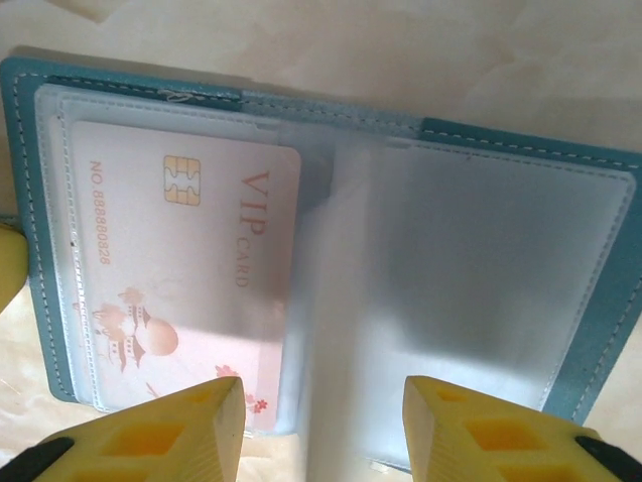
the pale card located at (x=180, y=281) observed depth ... 105 millimetres
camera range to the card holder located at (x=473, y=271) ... 105 millimetres
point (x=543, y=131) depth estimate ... 94 millimetres
